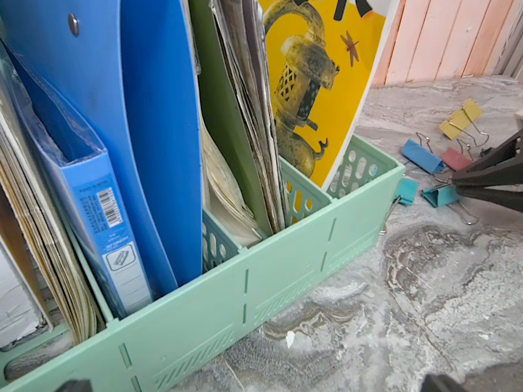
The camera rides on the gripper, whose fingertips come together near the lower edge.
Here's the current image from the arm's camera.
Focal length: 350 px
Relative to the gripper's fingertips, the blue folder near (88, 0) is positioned 6.0 cm left, 9.0 cm up and 7.7 cm forward.
